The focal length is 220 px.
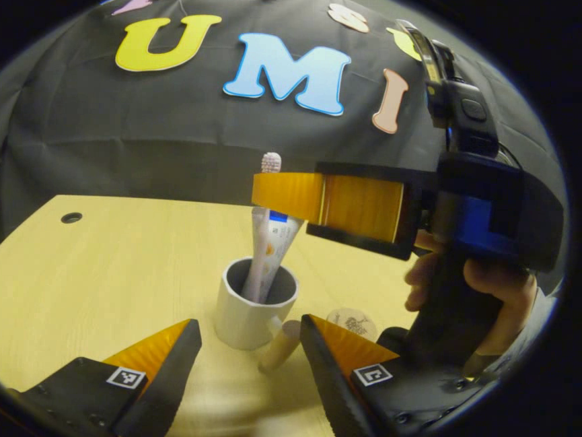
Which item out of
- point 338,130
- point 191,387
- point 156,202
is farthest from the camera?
point 338,130

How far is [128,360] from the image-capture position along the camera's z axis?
6.1 centimetres

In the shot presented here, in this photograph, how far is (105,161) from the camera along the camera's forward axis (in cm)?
43.9

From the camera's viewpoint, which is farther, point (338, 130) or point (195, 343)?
point (338, 130)

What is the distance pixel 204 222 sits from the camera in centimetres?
48.8

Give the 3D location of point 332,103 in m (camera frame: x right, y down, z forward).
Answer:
(0.150, -0.415, 0.593)

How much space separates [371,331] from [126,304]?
38.5 cm

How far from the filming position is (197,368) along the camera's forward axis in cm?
16.8

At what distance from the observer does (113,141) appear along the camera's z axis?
42.5cm

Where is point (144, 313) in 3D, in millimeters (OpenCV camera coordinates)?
(-187, 142, 209)

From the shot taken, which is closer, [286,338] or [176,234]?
[286,338]

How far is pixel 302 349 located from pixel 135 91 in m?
0.766

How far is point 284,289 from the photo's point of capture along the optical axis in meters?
0.236

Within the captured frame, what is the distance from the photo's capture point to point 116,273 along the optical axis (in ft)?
0.818

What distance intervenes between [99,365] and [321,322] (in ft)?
0.450

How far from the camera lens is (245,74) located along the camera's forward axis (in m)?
0.478

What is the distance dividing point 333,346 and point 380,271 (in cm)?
45.9

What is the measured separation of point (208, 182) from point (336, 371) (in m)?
0.614

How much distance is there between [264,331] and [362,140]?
0.732 meters

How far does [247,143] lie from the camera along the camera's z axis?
1.909 feet

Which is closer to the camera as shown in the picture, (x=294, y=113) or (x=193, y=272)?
(x=193, y=272)

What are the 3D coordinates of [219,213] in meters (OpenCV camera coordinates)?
(-0.192, -0.016, 0.554)

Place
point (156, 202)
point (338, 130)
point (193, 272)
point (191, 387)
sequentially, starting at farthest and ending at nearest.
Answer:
point (338, 130) → point (156, 202) → point (193, 272) → point (191, 387)
